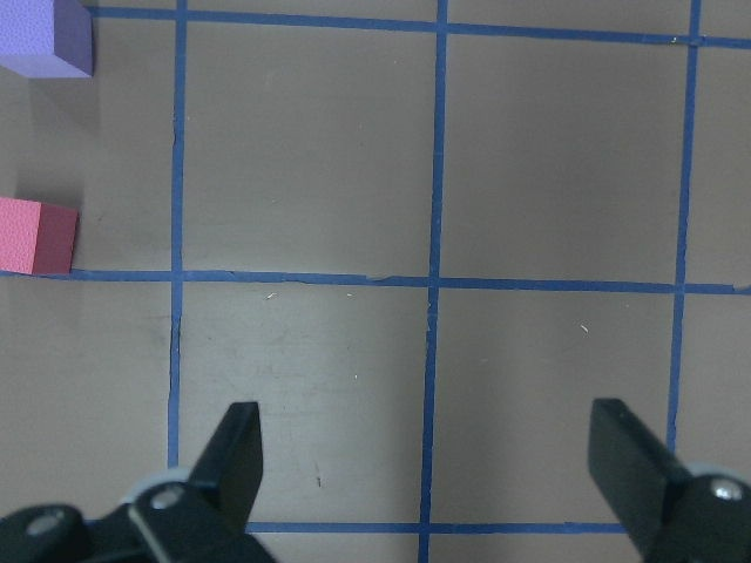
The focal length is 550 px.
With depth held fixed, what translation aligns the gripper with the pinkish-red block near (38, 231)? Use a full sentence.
Pointing the fingers straight at the pinkish-red block near (38, 231) calls for a shift of 30.1cm to the left and 1.8cm up.
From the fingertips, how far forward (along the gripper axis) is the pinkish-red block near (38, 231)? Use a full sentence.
Along the tool axis, the pinkish-red block near (38, 231) sits beyond the tool tip by 29.0cm.
